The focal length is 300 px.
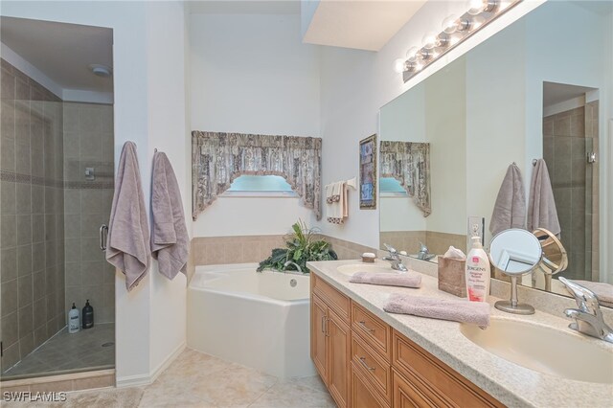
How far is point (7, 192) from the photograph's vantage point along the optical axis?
2262mm

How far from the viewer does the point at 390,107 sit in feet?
7.05

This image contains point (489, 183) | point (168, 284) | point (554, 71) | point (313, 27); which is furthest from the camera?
point (168, 284)

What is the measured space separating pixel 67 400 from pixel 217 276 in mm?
1512

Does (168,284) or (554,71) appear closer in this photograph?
(554,71)

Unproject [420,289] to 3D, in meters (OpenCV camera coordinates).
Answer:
(0.57, 0.42, 1.47)

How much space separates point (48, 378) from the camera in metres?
2.08

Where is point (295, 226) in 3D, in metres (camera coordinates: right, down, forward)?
(-0.14, 0.29, 3.76)

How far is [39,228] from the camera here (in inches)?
104

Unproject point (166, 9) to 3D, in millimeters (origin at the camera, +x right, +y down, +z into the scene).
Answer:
(-1212, -1683, 2557)

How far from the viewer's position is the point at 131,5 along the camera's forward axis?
2172mm

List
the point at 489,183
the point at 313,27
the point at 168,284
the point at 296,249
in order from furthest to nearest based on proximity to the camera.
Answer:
the point at 296,249, the point at 168,284, the point at 313,27, the point at 489,183

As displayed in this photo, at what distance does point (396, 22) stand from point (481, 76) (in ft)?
2.69

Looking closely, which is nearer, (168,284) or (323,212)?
(168,284)

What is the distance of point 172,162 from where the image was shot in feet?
8.77

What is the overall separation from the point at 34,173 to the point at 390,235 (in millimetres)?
3066

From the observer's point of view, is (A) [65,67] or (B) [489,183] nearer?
(B) [489,183]

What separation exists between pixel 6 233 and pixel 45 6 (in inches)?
65.6

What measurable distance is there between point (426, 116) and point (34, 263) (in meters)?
3.36

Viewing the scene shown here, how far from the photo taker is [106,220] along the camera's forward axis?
3105 millimetres

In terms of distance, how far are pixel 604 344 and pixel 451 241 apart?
817 millimetres

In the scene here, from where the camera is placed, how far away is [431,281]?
163 cm

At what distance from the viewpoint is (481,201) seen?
1422mm
